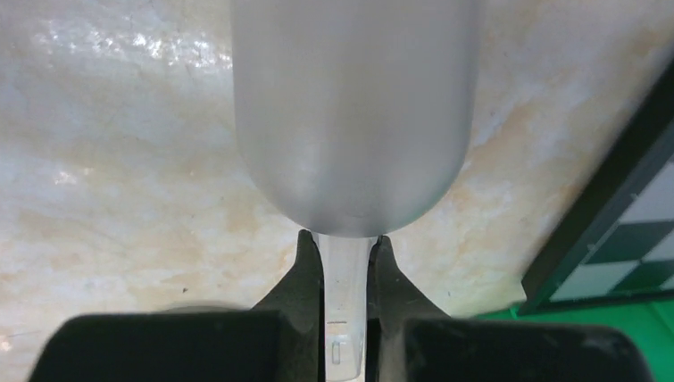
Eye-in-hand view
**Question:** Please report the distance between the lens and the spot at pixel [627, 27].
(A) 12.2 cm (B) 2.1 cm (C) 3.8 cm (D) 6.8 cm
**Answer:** (A)

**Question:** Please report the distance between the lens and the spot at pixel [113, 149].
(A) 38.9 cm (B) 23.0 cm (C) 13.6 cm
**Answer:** (C)

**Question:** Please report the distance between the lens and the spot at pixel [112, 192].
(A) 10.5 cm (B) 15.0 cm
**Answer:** (B)

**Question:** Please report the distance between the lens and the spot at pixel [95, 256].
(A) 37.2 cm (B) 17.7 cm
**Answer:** (B)

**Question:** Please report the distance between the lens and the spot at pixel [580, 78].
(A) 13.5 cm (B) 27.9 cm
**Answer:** (A)

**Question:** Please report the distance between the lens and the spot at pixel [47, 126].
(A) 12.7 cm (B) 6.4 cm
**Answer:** (A)

